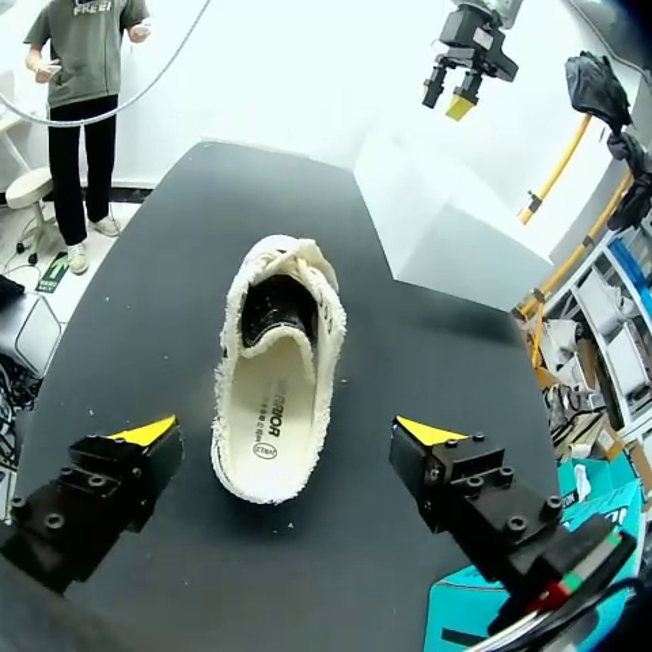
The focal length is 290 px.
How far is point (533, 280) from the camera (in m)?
0.364
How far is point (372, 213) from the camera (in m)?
0.483
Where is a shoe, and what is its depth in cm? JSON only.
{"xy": [283, 333], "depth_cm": 18.6}
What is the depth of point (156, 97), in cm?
104.4
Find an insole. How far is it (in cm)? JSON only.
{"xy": [270, 408], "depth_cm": 21.3}
